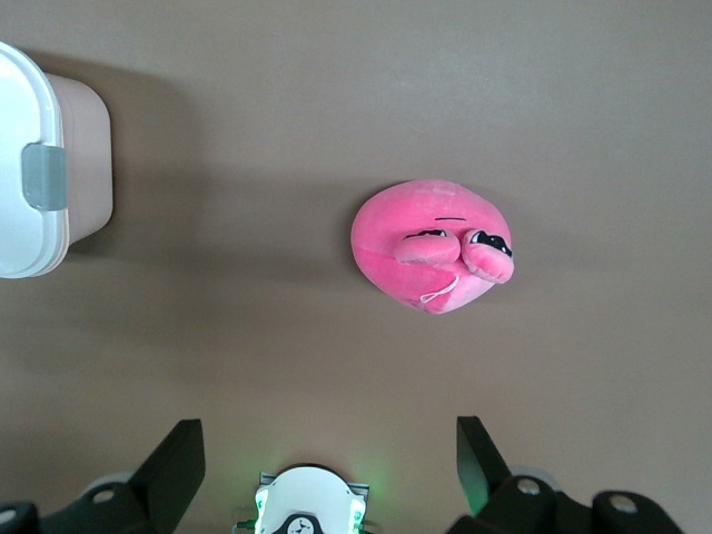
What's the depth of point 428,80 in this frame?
0.520 m

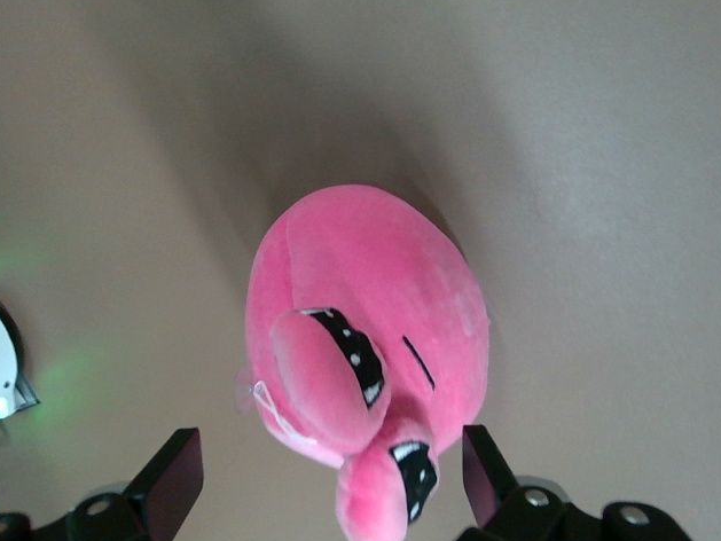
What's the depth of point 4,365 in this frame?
0.478 m

